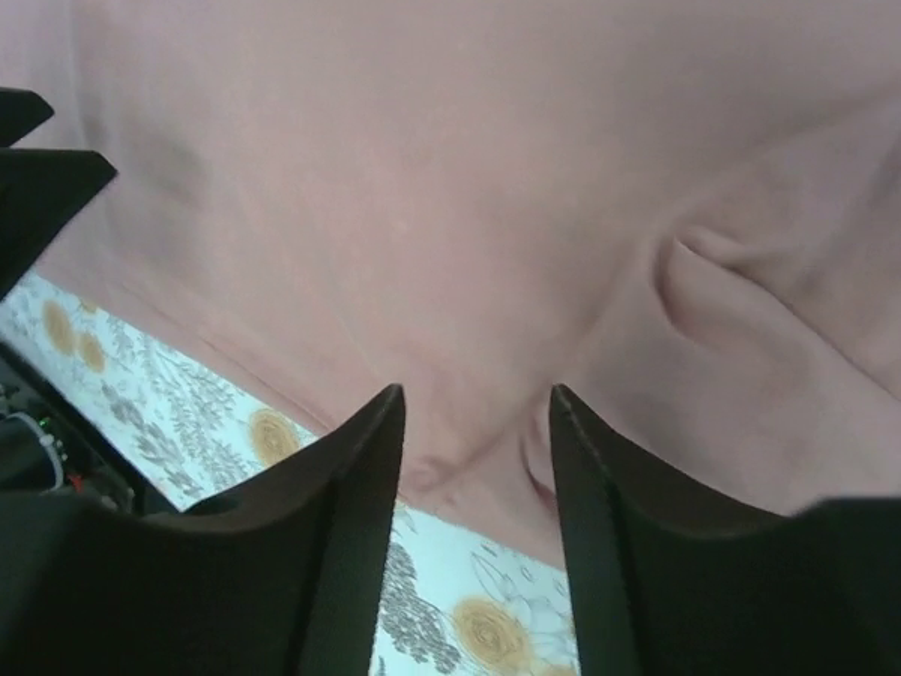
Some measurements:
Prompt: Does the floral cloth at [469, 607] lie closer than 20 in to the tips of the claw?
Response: yes

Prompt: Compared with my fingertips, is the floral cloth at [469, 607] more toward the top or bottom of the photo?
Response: bottom

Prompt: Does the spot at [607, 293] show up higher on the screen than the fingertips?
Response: yes

